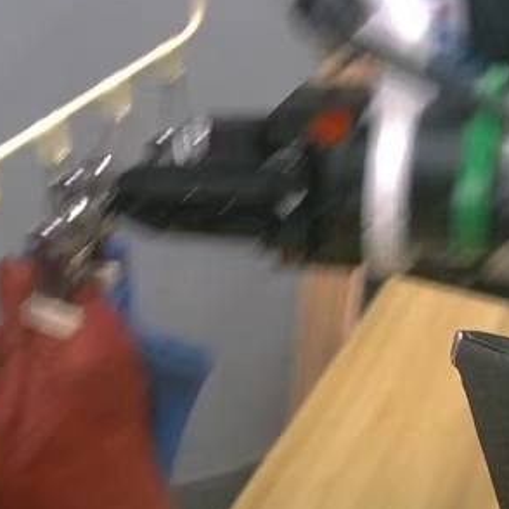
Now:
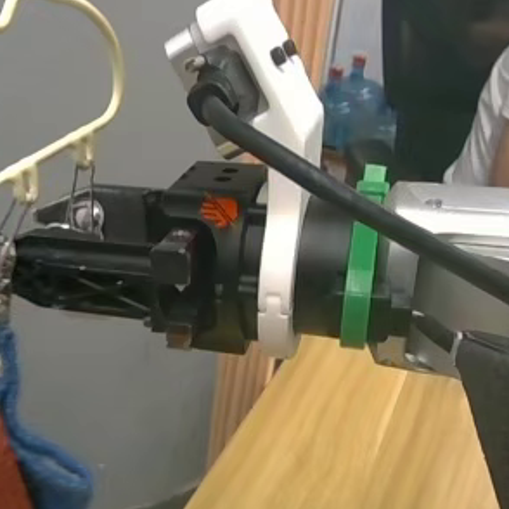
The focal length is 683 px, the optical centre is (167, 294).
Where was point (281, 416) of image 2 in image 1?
[364, 367]
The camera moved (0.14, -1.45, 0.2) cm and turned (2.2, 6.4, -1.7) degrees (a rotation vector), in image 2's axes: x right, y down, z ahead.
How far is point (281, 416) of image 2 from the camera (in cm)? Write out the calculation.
In image 1: (364, 367)
Lens distortion: small
Corrected for the turn = (364, 367) rotated by (-2.2, -6.4, 1.7) degrees = (282, 396)
Disparity in y = 396 - 416 = -20 px
Pixels from centre = 396 - 294 = 102 px
Depth = (focal length * move down - pixels from centre * move ahead) / disparity = (683 * (-1.45) - 102 * 0.2) / (-20) = (-990.35 - 20.4) / (-20) = -1010.75 / (-20) = 50.5 cm
